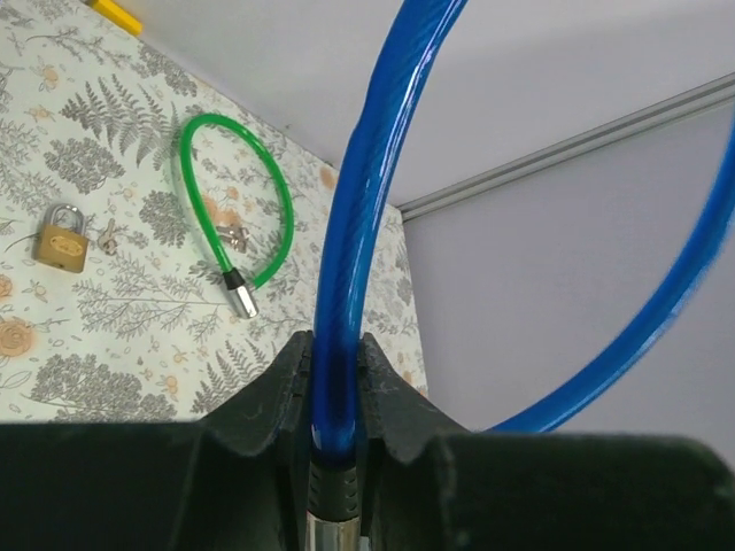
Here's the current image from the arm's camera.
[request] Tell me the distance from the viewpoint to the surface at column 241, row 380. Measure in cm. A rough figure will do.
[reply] approx. 53 cm
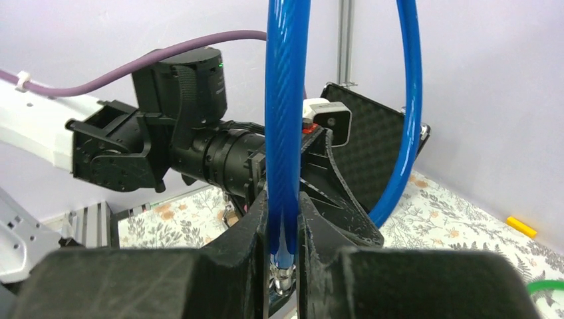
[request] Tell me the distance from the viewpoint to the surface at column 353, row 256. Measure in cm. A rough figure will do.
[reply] approx. 4 cm
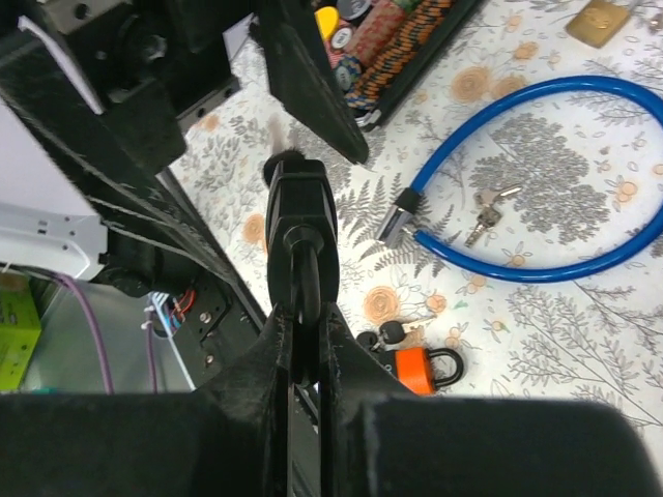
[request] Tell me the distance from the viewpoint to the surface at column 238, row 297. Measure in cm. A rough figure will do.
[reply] approx. 56 cm
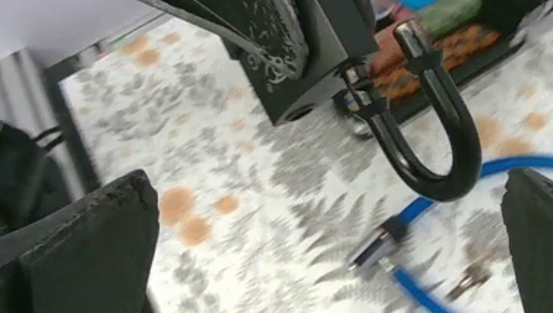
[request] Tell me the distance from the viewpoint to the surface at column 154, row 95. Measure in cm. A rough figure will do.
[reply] approx. 74 cm
